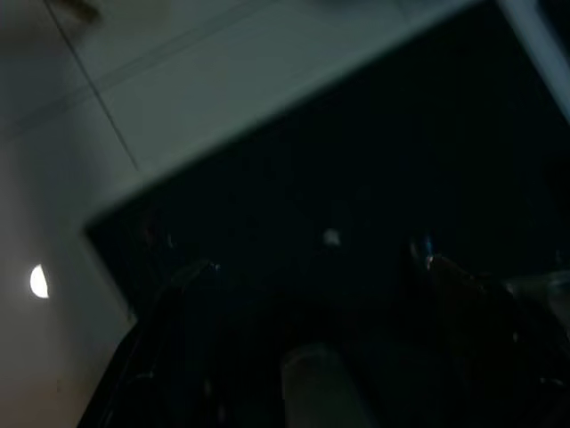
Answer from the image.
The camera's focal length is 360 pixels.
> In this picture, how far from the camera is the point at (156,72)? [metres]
0.704
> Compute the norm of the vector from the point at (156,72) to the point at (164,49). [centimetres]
4.7
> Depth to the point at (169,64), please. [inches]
27.8
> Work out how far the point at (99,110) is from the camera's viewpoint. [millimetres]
701
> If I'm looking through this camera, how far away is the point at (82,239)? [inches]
27.0
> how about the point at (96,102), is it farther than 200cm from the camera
no
